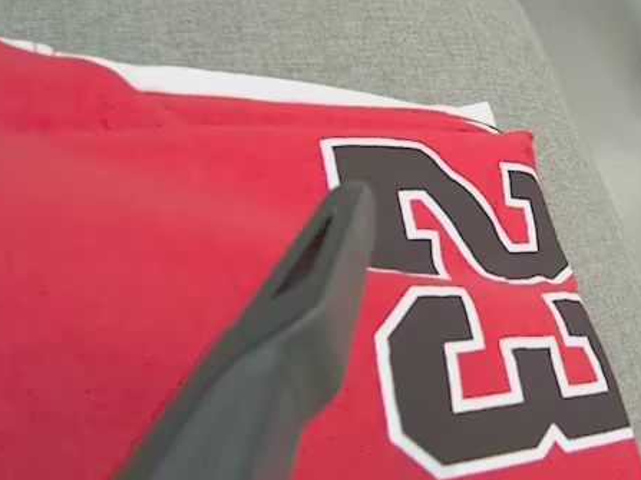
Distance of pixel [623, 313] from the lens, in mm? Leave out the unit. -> 257
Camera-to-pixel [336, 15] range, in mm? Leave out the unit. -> 283
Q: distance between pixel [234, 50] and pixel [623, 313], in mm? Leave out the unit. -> 173
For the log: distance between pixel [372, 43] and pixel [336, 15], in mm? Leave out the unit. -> 20
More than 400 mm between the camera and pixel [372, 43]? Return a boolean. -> False
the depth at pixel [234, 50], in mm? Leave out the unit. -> 260
